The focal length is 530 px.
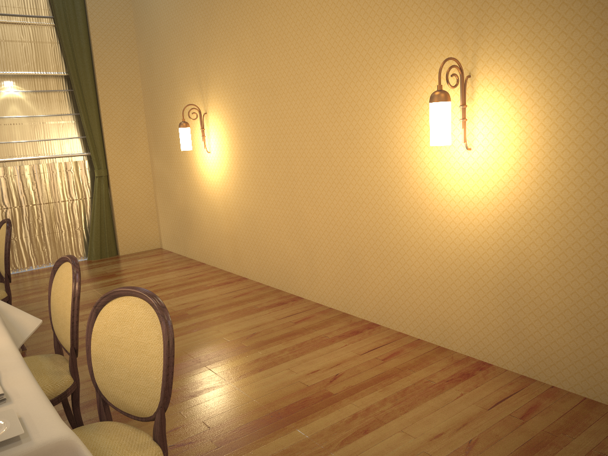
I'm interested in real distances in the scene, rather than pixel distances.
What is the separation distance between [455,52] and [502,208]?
926 millimetres

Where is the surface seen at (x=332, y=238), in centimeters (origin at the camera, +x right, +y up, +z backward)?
(23, -8, -418)

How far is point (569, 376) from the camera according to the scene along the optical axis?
2784 mm

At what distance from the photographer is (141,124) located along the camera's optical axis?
6.84 m

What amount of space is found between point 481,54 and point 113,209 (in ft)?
17.1

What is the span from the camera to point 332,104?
3919mm

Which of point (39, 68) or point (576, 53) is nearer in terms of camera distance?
point (576, 53)

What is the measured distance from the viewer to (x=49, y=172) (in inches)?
253

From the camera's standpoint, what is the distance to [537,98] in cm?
268

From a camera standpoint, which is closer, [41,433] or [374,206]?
[41,433]

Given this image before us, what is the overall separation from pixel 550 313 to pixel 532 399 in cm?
46

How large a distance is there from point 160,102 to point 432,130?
445 cm

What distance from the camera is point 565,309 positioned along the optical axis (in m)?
2.74

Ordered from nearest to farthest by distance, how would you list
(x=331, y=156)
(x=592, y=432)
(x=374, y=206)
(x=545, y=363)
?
(x=592, y=432) → (x=545, y=363) → (x=374, y=206) → (x=331, y=156)

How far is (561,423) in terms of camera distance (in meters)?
2.51

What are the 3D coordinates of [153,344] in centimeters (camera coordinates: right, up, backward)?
(-50, -39, -174)

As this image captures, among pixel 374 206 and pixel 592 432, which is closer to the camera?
pixel 592 432

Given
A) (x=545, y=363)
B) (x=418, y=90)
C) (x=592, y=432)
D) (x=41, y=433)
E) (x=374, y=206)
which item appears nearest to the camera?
(x=41, y=433)

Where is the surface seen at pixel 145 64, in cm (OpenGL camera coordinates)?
(-199, 205, -659)

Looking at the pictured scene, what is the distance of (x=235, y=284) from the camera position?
5188 mm

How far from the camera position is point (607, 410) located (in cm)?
260

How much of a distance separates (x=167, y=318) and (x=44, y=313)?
353cm

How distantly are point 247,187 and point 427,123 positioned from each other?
227 cm
